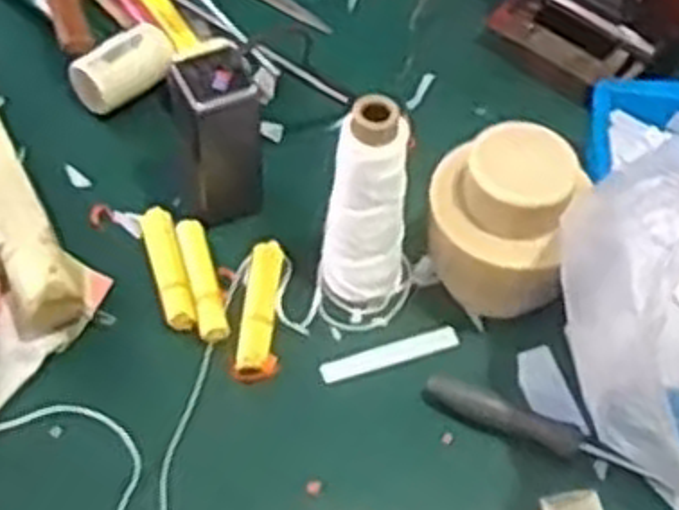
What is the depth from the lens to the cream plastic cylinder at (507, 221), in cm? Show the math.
Edges: (507, 121), (507, 320)
Real size parallel to the image plane ≈ 13.6 cm
Size in the image = 320 − 121 = 199 px
Focal length ≈ 1150 px
Depth = focal length × real size / size in the image = 1150 × 13.6 / 199 = 78.6 cm
